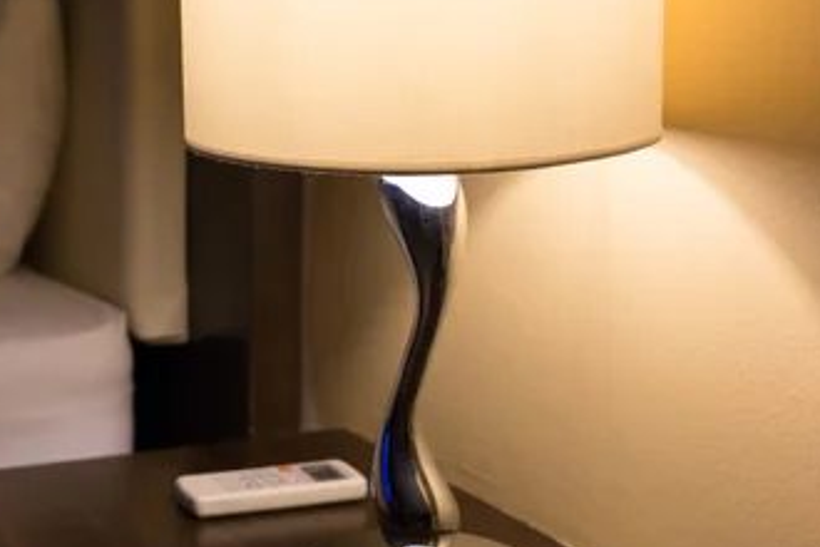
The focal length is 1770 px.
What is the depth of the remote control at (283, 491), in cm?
151.6
